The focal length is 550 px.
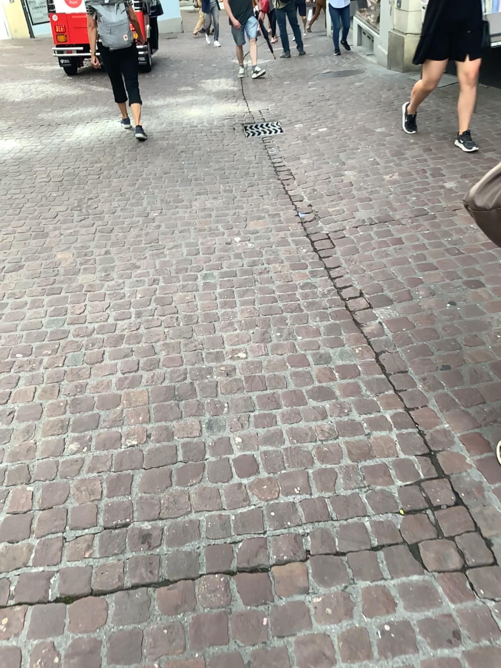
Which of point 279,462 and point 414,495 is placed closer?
point 414,495

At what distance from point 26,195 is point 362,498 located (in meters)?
3.56

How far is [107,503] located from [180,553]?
31 centimetres

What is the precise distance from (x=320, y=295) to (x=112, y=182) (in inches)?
93.1

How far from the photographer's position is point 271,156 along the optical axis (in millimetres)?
4766

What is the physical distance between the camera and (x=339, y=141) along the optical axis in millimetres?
4938

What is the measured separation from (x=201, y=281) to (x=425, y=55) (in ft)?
8.55

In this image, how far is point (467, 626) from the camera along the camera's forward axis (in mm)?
1396

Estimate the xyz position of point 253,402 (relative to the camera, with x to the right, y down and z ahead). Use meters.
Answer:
(0.01, 0.29, 2.15)

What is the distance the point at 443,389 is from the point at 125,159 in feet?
12.4

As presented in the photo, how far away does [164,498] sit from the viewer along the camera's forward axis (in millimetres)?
1776

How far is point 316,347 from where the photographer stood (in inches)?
95.7

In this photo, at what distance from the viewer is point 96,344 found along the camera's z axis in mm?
2520

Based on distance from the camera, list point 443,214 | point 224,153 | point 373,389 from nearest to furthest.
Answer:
point 373,389, point 443,214, point 224,153

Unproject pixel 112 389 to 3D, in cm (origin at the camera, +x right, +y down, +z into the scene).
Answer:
(-56, 25, 225)

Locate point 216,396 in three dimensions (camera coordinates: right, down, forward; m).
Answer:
(-0.13, 0.28, 2.18)

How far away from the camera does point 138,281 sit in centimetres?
300

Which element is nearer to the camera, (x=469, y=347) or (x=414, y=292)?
(x=469, y=347)

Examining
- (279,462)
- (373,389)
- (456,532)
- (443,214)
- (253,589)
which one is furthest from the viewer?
(443,214)

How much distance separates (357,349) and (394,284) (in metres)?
0.57

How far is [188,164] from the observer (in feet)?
15.5

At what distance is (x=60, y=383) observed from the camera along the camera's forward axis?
7.52 ft
